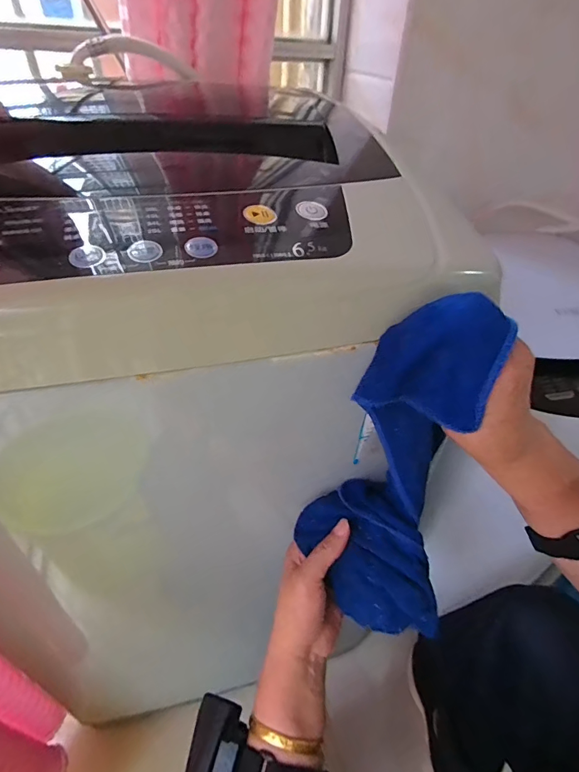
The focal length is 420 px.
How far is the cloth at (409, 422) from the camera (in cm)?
33.2
